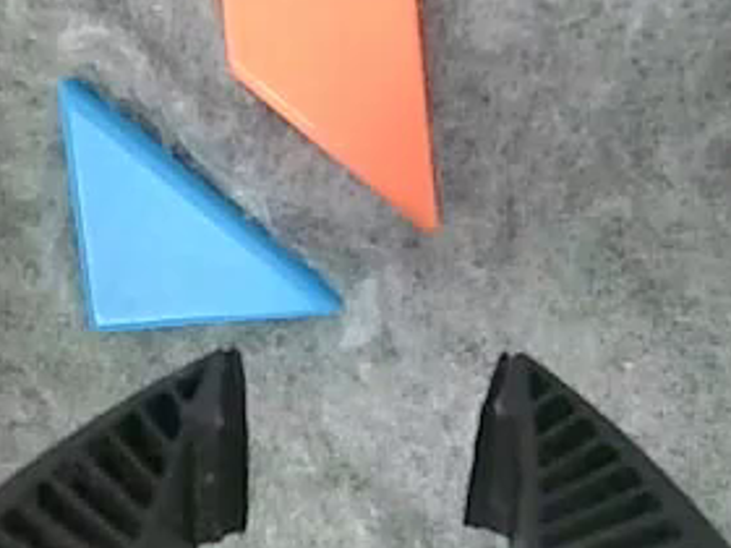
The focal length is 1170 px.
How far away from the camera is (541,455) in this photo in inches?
4.34

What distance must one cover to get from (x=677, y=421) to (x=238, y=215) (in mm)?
68

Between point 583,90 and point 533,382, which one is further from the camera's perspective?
point 583,90

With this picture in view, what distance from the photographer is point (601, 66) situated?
0.16m

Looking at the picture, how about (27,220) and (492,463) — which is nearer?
(492,463)

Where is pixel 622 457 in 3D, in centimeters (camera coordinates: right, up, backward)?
(2.3, -1.6, -10.7)

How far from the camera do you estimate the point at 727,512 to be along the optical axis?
16.9 cm

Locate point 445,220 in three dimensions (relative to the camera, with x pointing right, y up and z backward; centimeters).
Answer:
(1.1, 0.7, -16.4)

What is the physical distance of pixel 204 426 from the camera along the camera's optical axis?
11.3cm

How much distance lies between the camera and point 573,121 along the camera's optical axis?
16.2 cm

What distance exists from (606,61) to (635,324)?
0.04 m

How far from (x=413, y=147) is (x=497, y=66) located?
1.8 centimetres

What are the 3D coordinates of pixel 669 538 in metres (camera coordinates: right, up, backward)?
(0.025, -0.022, -0.099)

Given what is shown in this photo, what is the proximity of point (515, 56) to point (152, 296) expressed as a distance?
59 mm

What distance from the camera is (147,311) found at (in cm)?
15.7

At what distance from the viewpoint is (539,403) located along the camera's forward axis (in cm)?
11.6

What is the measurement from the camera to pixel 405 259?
16.4 centimetres

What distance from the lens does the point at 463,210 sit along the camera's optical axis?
0.537 feet

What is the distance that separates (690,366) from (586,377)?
14 mm

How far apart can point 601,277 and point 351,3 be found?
0.05 metres
